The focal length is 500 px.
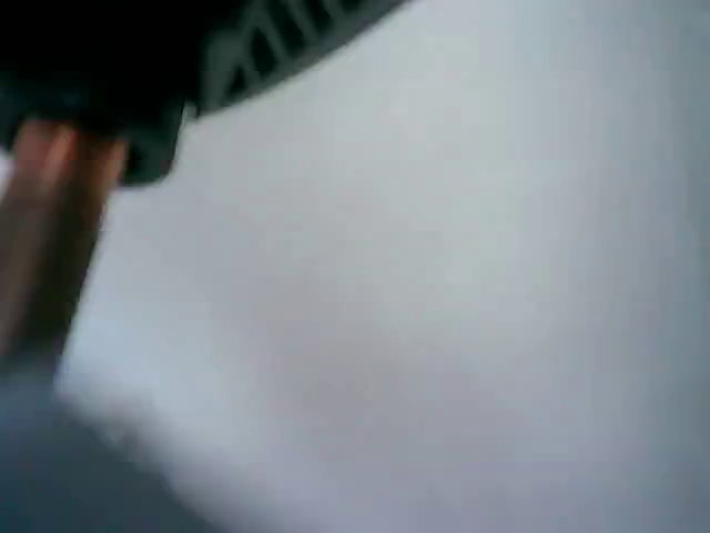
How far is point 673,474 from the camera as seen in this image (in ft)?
0.85

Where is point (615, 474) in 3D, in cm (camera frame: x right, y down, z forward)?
(12.4, 10.3, 25.0)

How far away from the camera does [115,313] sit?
0.25m

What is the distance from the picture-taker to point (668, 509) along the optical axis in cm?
24.4

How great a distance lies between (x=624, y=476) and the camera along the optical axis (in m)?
0.25

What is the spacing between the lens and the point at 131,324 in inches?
9.82

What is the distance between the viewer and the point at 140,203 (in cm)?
30.2

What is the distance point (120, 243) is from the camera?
0.917 ft

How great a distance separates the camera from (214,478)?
0.21 meters
